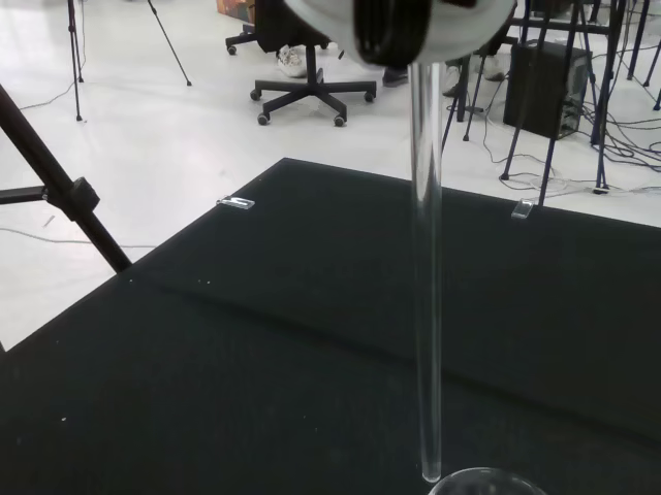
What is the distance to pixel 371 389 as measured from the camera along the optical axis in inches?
20.08

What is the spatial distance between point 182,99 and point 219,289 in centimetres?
307.7

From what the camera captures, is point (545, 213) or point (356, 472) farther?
point (545, 213)

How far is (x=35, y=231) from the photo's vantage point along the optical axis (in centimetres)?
228.1

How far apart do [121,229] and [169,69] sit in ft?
6.526

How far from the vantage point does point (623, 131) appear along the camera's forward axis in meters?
2.926

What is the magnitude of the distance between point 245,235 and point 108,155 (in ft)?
7.820

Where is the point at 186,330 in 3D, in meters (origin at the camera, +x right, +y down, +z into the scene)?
(-0.135, 0.076, 0.581)

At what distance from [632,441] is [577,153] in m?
2.482

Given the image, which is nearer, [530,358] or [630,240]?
[530,358]

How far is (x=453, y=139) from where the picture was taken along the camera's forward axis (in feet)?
9.469

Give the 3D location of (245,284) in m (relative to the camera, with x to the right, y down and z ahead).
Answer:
(-0.090, 0.036, 0.642)

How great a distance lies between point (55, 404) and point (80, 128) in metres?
2.956

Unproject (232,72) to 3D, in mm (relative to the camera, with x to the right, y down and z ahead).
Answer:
(-619, -1085, 3895)

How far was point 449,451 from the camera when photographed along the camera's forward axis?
45.5 centimetres

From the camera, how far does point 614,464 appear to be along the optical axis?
0.442m

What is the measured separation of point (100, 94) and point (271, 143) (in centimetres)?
129.0

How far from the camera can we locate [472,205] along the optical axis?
0.773m

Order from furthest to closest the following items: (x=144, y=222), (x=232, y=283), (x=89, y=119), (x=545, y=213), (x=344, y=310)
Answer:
(x=89, y=119)
(x=144, y=222)
(x=545, y=213)
(x=232, y=283)
(x=344, y=310)

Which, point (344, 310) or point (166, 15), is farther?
point (166, 15)

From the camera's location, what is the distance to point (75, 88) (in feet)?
11.636

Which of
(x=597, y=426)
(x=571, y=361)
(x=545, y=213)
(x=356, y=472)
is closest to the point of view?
(x=356, y=472)

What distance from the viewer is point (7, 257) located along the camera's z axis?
84.21 inches
